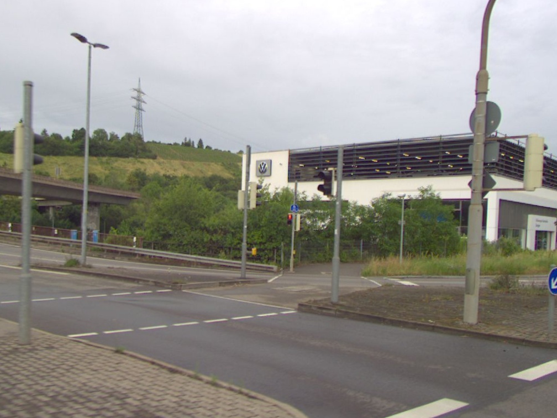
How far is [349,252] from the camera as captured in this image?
35.3 m

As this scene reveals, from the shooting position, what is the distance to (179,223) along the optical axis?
31859mm

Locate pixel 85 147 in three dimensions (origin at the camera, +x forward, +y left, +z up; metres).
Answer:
(19.77, 7.17, 2.23)

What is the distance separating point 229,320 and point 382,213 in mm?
27881

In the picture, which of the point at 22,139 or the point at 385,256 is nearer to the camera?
the point at 22,139

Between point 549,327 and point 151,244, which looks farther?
point 151,244

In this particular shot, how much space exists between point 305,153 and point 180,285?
6680 cm

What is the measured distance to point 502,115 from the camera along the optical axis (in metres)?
10.2

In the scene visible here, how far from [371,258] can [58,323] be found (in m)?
28.9

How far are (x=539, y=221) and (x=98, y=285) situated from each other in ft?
227

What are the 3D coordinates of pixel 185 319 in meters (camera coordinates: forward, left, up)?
(9.55, 1.65, -1.90)

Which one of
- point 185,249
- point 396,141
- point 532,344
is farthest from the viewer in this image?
point 396,141

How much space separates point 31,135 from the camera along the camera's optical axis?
21.8 feet

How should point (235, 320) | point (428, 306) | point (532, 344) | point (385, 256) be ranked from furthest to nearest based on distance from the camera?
point (385, 256) → point (428, 306) → point (235, 320) → point (532, 344)

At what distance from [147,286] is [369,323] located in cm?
661

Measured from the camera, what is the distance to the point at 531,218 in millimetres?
72331

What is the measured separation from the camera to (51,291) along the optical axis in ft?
41.2

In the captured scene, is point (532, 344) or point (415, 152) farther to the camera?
point (415, 152)

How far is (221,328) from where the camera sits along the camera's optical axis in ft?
29.4

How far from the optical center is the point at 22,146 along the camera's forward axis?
22.2 feet

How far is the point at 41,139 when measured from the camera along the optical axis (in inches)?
275

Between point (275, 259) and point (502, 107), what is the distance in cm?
2136

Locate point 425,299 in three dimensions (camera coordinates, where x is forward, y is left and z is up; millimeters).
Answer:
(13389, -3352, -2044)
